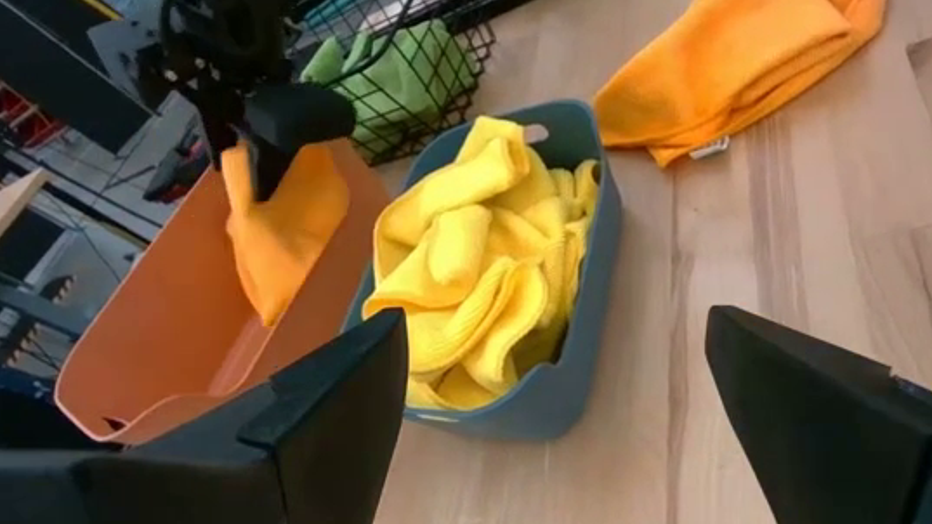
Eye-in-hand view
fingertips to the orange towel @ (787, 9) under 200 mm? Format: JSON -> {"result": false}
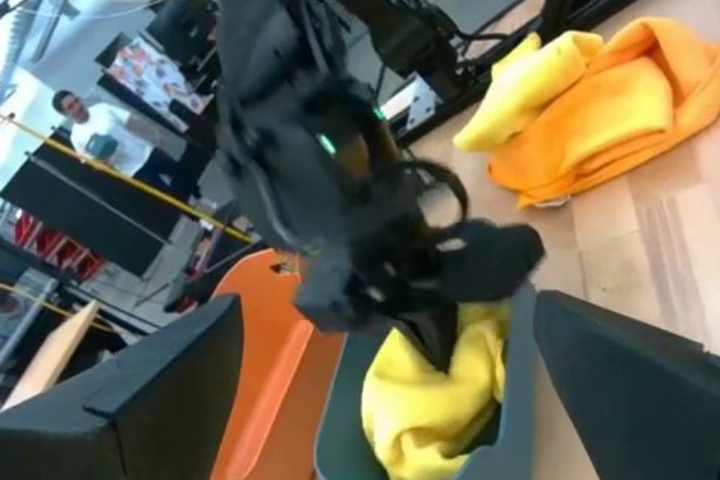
fingertips to the yellow towel @ (426, 409) under 500 mm? Format: JSON -> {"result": true}
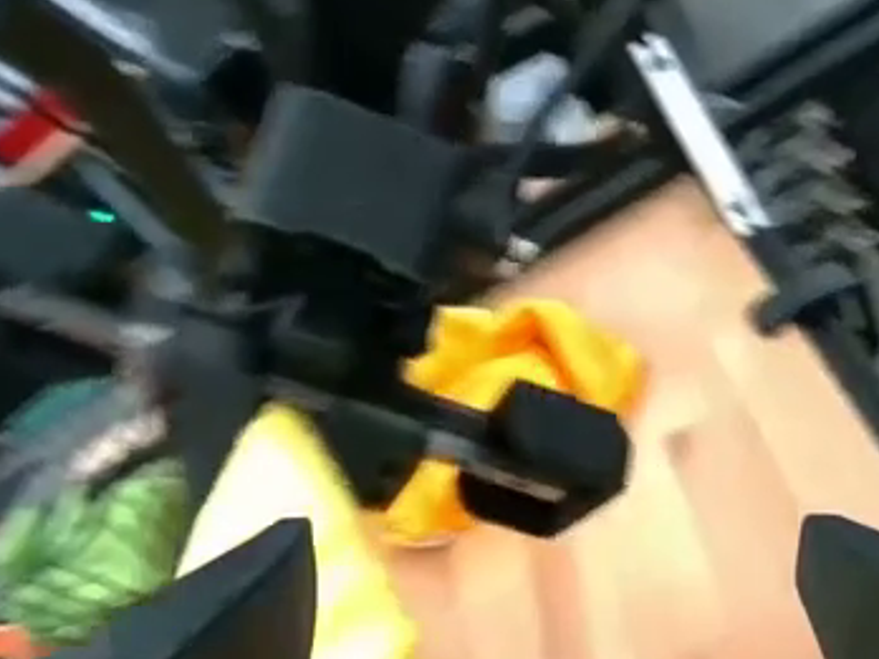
fingertips to the orange towel @ (529, 339) under 710 mm? Format: JSON -> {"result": true}
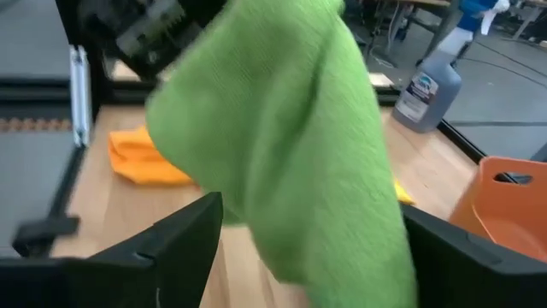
fingertips to the green towel @ (262, 112) under 16 mm? Format: JSON -> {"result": false}
